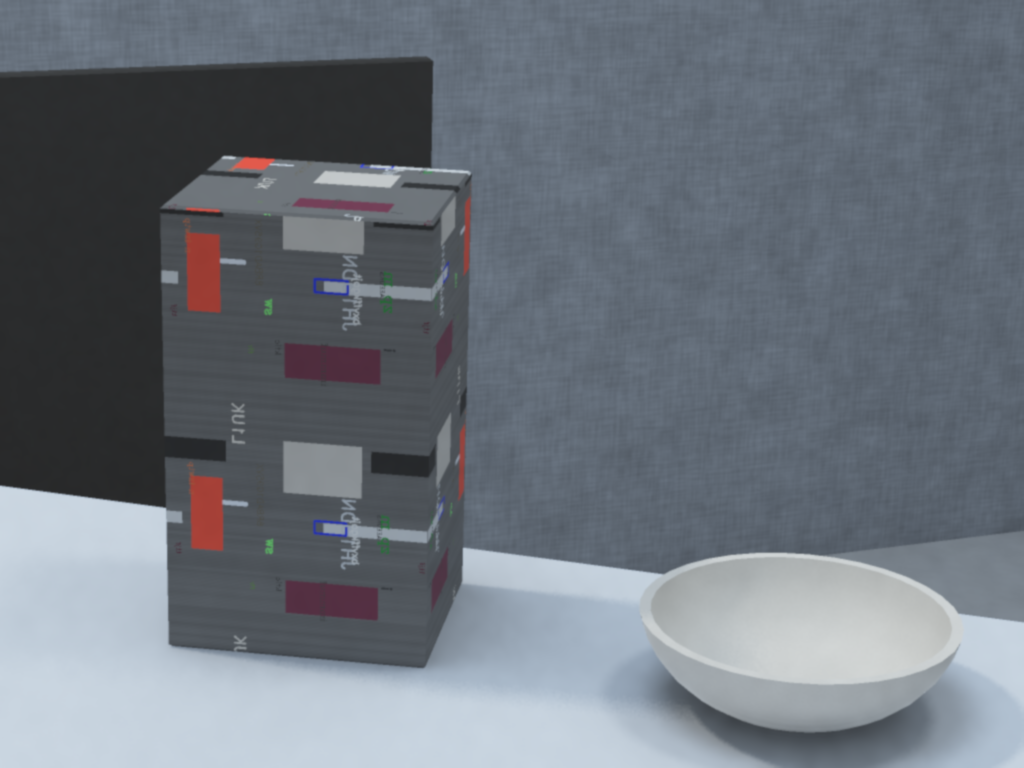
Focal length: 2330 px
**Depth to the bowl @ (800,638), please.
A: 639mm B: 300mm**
A

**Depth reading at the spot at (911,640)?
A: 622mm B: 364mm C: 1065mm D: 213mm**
A

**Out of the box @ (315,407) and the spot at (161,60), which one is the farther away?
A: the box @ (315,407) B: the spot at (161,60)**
B

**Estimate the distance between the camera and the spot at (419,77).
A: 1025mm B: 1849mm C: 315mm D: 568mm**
A

